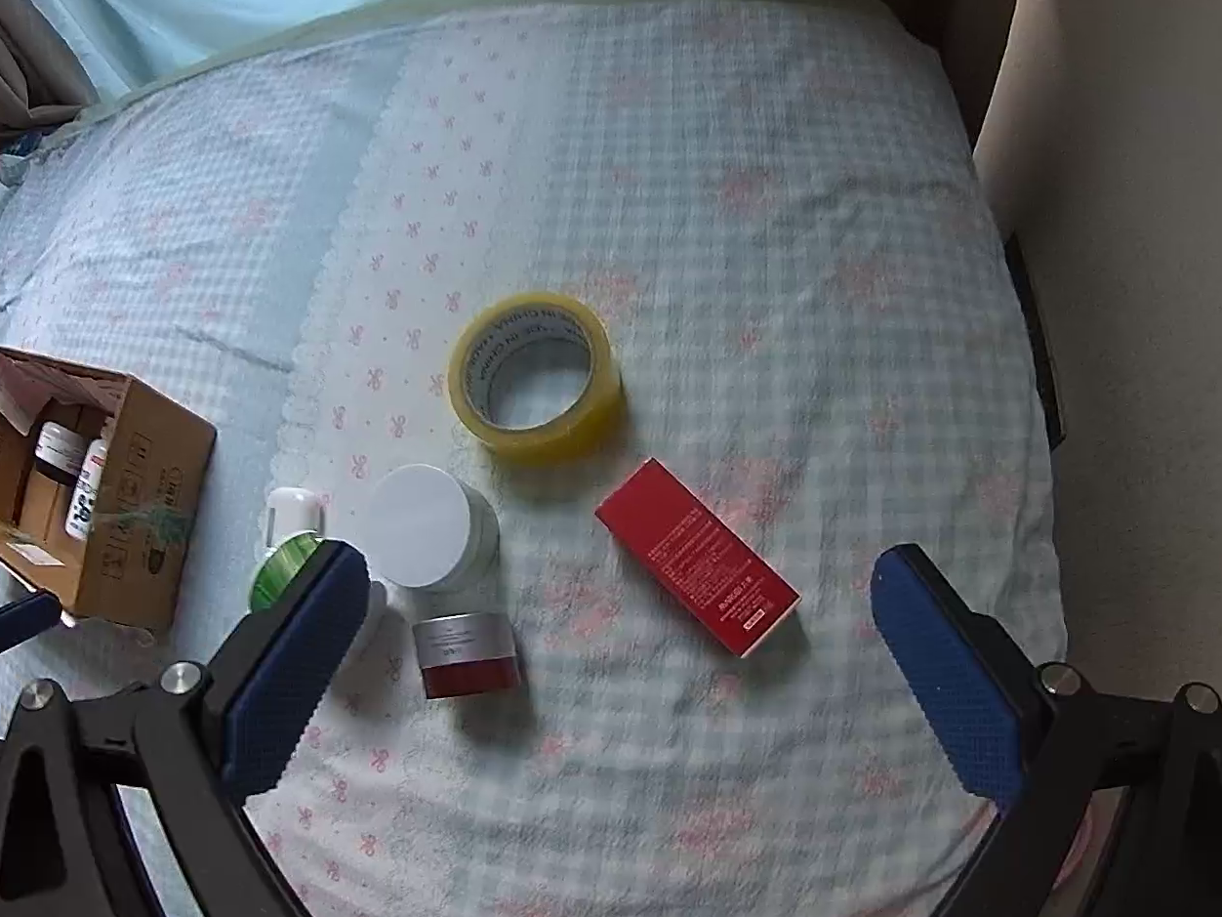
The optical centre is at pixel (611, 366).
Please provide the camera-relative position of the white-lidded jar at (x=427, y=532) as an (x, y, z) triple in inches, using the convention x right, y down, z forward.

(-3.8, 3.1, 11.6)

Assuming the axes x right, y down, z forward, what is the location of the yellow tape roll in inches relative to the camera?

(-2.3, -1.3, 14.0)

